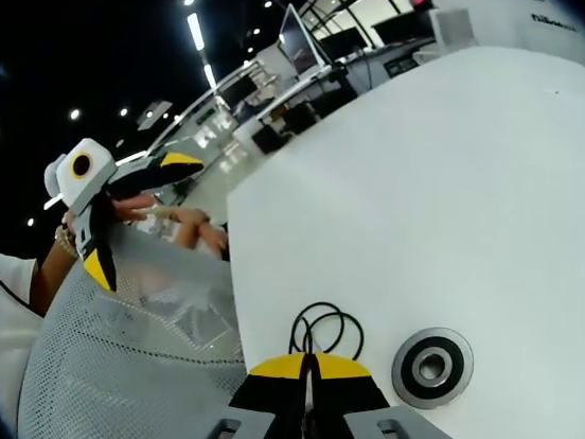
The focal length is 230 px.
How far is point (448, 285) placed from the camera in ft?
0.359

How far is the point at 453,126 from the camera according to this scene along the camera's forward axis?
214 mm

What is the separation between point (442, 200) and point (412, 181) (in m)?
0.043

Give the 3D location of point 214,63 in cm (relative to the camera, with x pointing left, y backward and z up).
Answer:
(163.7, -357.7, 323.1)

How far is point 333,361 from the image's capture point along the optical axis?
0.084 metres

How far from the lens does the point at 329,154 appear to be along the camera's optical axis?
35.6 cm

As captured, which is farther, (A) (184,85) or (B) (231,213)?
(A) (184,85)

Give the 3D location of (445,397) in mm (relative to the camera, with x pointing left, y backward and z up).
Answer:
(-67, -58, -78)

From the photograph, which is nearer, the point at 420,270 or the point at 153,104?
the point at 420,270

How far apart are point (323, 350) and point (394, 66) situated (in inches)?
83.06

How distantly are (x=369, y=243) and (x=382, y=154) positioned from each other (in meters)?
0.143

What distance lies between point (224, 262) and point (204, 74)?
4975mm

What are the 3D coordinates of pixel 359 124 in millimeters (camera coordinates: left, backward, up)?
(-121, -379, 180)

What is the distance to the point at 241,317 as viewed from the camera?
8.04 inches

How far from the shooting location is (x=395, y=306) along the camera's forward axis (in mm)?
124

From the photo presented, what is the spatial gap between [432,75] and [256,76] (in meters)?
4.580

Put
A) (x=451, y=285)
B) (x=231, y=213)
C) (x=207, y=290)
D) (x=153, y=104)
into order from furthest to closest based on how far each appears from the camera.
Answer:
(x=153, y=104)
(x=231, y=213)
(x=207, y=290)
(x=451, y=285)

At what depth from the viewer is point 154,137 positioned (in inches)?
173.70

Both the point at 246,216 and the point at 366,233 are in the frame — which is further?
the point at 246,216

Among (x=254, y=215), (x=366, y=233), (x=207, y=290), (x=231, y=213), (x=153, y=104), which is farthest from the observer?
(x=153, y=104)

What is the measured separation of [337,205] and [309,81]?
1.559 feet

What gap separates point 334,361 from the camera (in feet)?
0.276

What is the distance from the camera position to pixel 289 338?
0.154m
